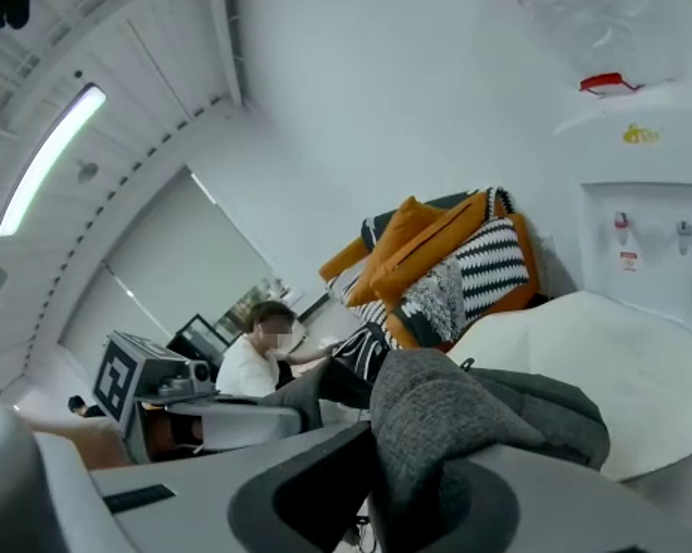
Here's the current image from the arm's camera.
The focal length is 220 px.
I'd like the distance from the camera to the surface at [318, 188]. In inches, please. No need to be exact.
105
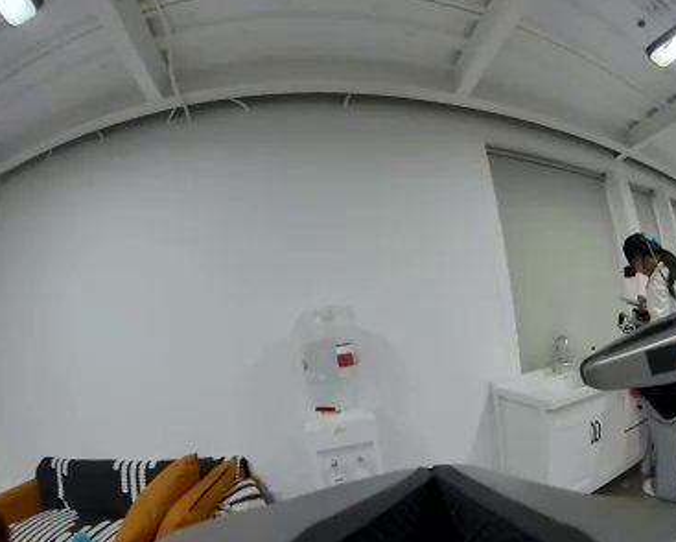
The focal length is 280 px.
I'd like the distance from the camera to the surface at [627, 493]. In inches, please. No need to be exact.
26
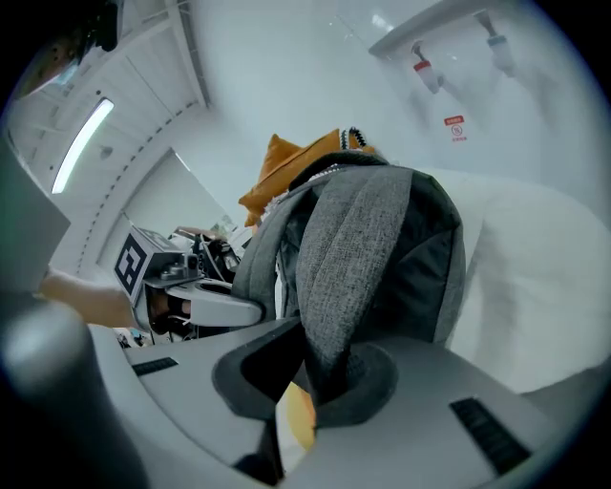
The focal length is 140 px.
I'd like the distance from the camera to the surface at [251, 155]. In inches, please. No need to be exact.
86
